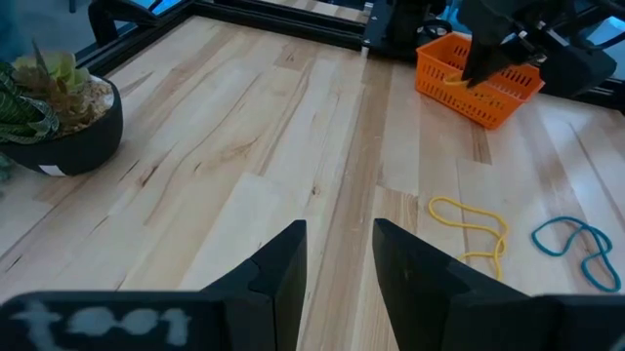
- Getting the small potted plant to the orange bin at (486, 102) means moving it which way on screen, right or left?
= right
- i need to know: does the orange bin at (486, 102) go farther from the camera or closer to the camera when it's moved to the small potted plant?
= closer
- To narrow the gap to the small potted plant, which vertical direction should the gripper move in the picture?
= up
